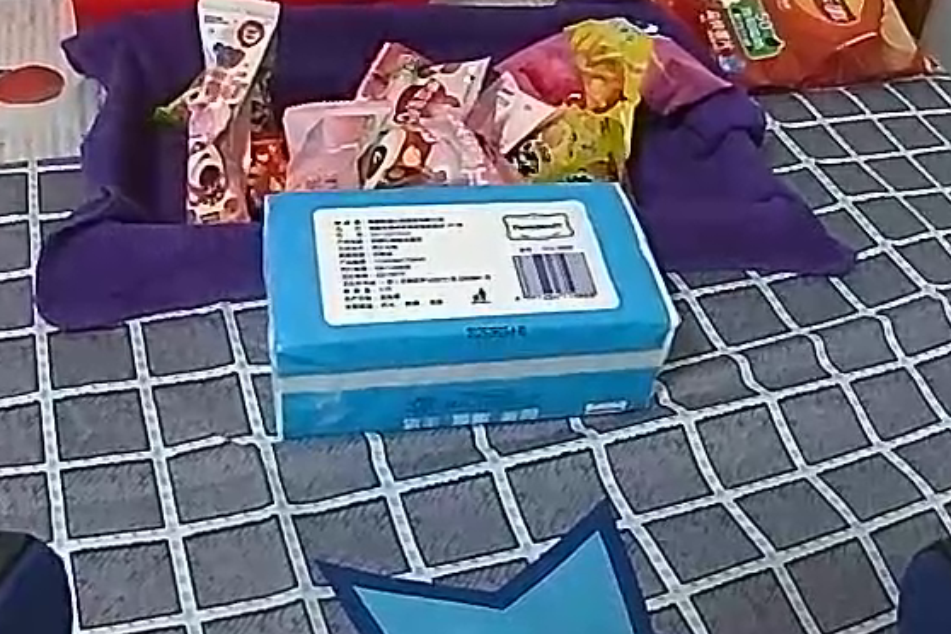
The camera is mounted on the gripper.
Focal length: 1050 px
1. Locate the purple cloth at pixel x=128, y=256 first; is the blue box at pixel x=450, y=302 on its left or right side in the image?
right
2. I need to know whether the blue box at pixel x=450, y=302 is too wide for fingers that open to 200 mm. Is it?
no
